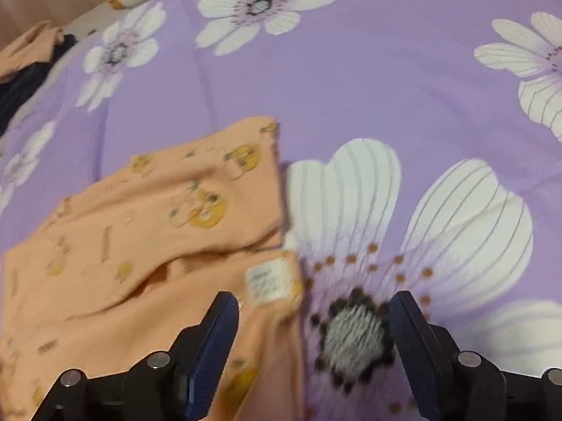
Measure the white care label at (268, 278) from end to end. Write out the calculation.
True size ≈ 2.1 cm
Edge pixels: (264, 263), (274, 301)
Size in pixels = sqrt((274 - 264)^2 + (301 - 263)^2) = 39 px
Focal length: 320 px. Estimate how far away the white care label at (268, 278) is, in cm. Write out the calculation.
Distance from the camera = focal length * true size / size in pixels = 320 * 2.1 / 39 = 17.2 cm
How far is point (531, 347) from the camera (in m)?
0.121
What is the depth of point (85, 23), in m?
0.744
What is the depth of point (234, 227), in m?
0.187
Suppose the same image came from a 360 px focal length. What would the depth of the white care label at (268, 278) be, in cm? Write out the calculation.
Distance from the camera = focal length * true size / size in pixels = 360 * 2.1 / 39 = 19.4 cm
